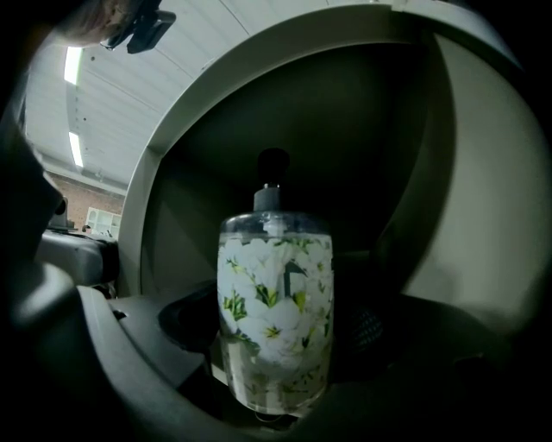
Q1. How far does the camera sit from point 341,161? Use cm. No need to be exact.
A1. about 19 centimeters

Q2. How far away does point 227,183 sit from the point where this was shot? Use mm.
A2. about 252 millimeters

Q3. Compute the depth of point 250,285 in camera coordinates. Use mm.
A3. about 49 millimeters

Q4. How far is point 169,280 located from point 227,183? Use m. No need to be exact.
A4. about 0.20 meters

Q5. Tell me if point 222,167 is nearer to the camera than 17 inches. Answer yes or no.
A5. yes

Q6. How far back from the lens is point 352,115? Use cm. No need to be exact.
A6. about 11 centimeters

